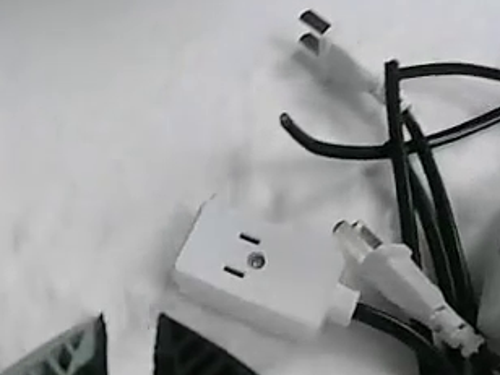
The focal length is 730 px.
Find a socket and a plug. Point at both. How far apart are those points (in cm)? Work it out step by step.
Socket: at (255, 273), depth: about 22.8 cm
Plug: at (377, 257), depth: about 22.2 cm
Offset in the image plane: about 3.6 cm
Depth offset = 22.8 - 22.2 = 0.6 cm
Straight-line distance = sqrt(offset in the image plane^2 + depth offset^2) = sqrt(3.6^2 + 0.6^2) = 3.6 cm
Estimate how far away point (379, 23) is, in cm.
28.8
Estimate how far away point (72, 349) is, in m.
0.118
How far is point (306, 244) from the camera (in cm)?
23.0
